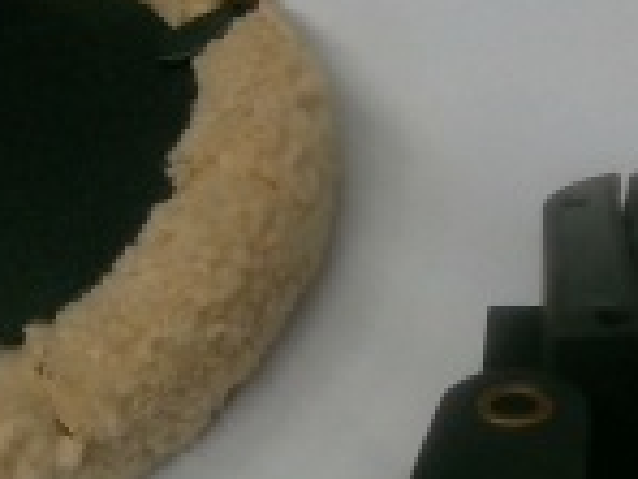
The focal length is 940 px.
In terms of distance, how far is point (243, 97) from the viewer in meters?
0.169

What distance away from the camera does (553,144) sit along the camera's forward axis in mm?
182

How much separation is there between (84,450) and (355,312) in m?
0.049

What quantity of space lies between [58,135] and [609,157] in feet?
0.334

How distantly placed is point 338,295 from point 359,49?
6.1cm

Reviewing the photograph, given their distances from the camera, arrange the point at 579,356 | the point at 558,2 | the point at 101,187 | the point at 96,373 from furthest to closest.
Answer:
the point at 558,2 → the point at 101,187 → the point at 96,373 → the point at 579,356

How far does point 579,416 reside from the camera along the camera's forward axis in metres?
0.069

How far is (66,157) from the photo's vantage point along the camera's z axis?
17.7 centimetres

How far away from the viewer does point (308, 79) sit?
170 mm

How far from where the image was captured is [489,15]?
0.205m

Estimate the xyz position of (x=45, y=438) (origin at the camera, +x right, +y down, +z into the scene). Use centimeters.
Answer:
(-3.9, 3.0, 15.3)

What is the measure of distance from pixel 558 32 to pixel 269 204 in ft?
0.264

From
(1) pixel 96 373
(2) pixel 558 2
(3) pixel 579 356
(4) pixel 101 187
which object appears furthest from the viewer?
(2) pixel 558 2

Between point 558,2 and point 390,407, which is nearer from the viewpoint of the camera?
point 390,407

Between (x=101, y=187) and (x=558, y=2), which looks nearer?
(x=101, y=187)

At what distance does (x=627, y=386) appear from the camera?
0.250 feet

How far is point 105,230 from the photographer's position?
6.55 inches

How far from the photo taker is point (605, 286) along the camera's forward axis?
83 millimetres

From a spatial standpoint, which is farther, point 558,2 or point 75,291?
point 558,2

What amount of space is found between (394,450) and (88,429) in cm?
4.7

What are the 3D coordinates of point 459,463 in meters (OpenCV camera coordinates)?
(0.010, 0.016, 0.066)

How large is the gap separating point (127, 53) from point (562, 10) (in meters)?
0.091

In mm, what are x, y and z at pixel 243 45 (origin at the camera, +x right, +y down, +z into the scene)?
(-13, -35, 174)
